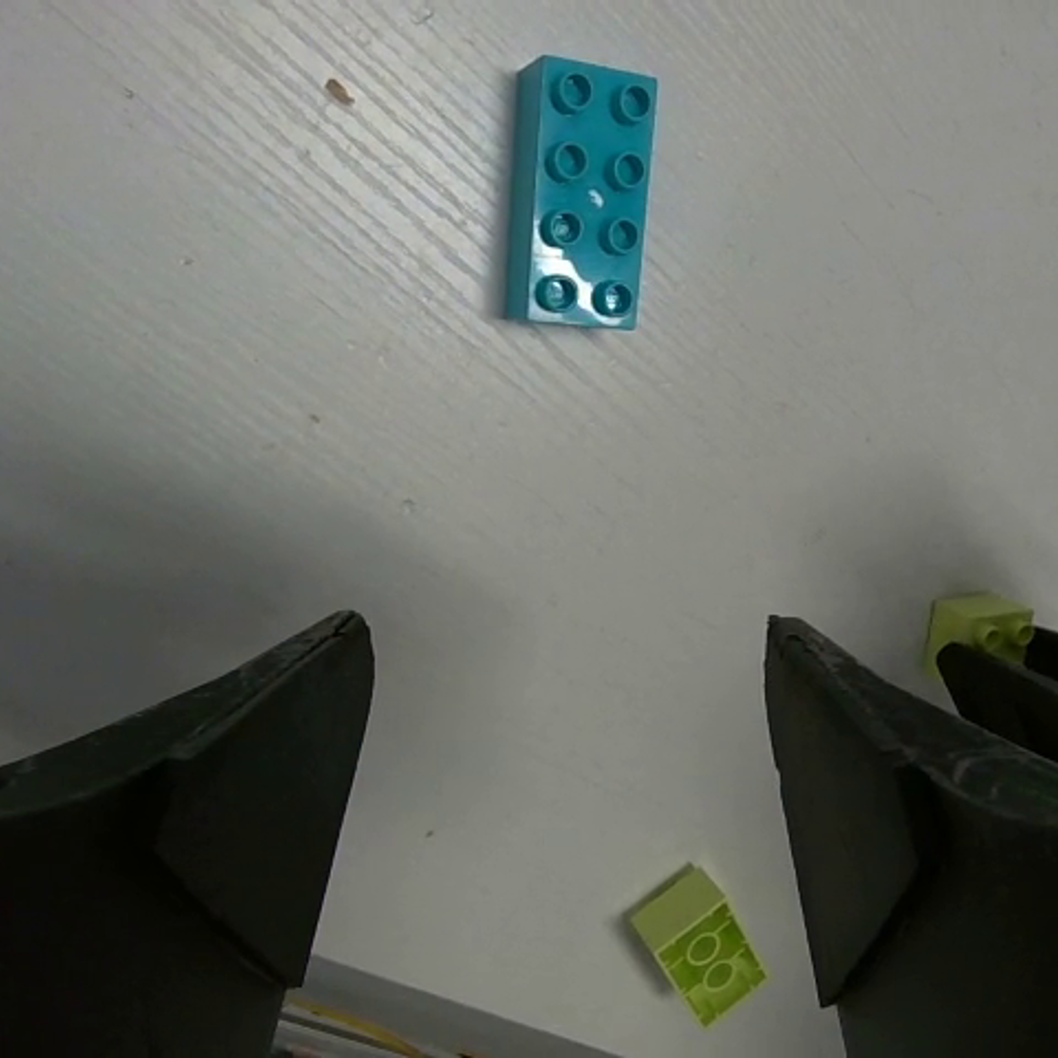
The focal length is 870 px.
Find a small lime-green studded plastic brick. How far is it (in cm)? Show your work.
Position in the image: (688, 926)
Opposite edges: (665, 969), (735, 920)
Apparent size = √((735 - 665)² + (969 - 920)²) = 85 px
Real size ≈ 3.0 cm
Distance from the camera = focal length × real size / apparent size = 870 × 3.0 / 85 = 30.7 cm
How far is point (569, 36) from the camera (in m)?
0.226
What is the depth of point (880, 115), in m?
0.268
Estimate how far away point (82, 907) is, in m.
0.067
